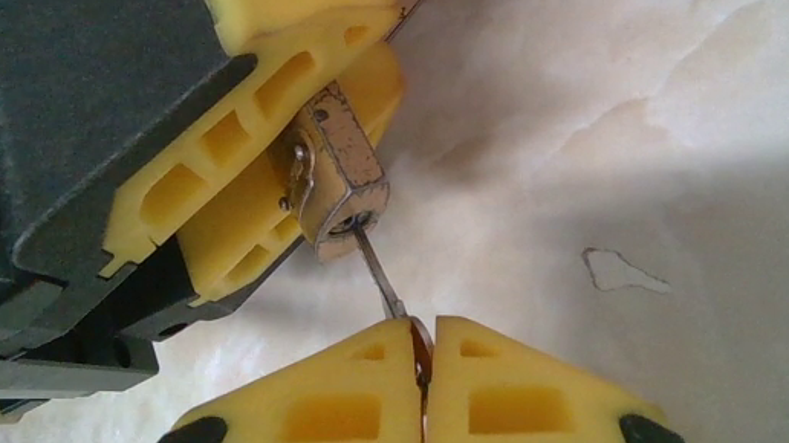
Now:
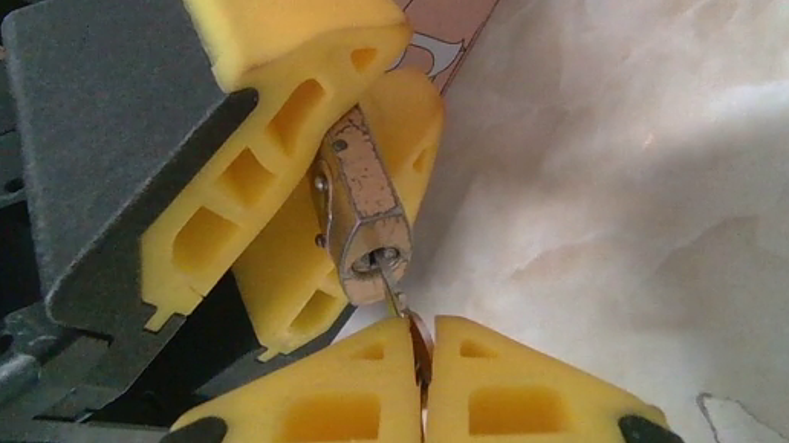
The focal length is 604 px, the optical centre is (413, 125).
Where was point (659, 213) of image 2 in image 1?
[565, 101]
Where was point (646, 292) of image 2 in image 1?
[547, 170]
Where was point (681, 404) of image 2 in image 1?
[568, 259]
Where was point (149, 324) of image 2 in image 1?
moved
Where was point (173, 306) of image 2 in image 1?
moved
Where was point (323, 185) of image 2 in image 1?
moved
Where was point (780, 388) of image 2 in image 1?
[650, 237]
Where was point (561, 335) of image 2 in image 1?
[470, 214]
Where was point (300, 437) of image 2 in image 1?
on the gripper
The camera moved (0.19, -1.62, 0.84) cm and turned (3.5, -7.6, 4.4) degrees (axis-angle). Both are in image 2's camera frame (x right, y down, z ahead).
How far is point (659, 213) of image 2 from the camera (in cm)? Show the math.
Match in image 1: (565, 101)
Lens distortion: small
With the camera's turn undone = (565, 101) rotated by (-3.5, 7.6, -4.4) degrees = (652, 122)
Parallax in y = 122 − 213 = -91 px
Pixels from centre = 122 − 125 = -3 px
Depth = (focal length × move down − pixels from centre × move ahead) ÷ parallax = (604 × (-1.62) − (-3) × 0.84) ÷ (-91) = (-978.48 − (-2.52)) ÷ (-91) = -975.96 ÷ (-91) = 10.7 cm
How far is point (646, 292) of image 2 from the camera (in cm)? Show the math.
Match in image 1: (547, 170)
Lens distortion: small
With the camera's turn undone = (547, 170) rotated by (-3.5, 7.6, -4.4) degrees = (640, 196)
Parallax in y = 196 − 292 = -96 px
Pixels from centre = 196 − 125 = 71 px
Depth = (focal length × move down − pixels from centre × move ahead) ÷ parallax = (604 × (-1.62) − 71 × 0.84) ÷ (-96) = (-978.48 − 59.64) ÷ (-96) = -1038.12 ÷ (-96) = 10.8 cm
